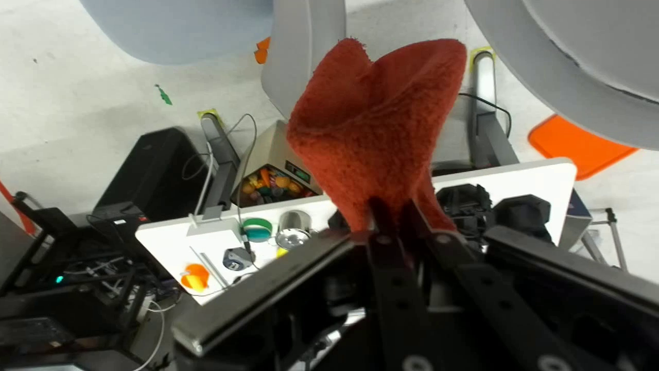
Query: Estimate how far from the lens the counter at (553,180) is.
A: 86cm B: 132cm C: 57cm
Result: A
Query: farther from camera: the point at (368,40) or the point at (604,308)?
A: the point at (604,308) B: the point at (368,40)
Result: B
Query: Tell me the distance from the viewpoint to the point at (184,95).
A: 82cm B: 45cm C: 25cm D: 151cm
Result: D
Query: I want to know how far the point at (308,219) is from the camera.
A: 101cm B: 63cm
Result: A
Query: How far is it from the counter at (553,180) over to the point at (34,65)?
A: 178cm B: 346cm
Result: A
Query: How far from the point at (604,308) is the point at (627,234)?
A: 114cm B: 231cm
Result: B
